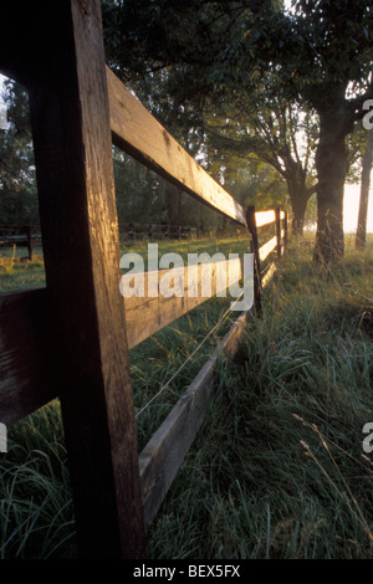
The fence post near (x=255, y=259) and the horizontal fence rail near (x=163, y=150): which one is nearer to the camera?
The horizontal fence rail

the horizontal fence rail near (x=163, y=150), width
0.15 m

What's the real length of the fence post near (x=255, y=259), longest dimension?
1.17 m

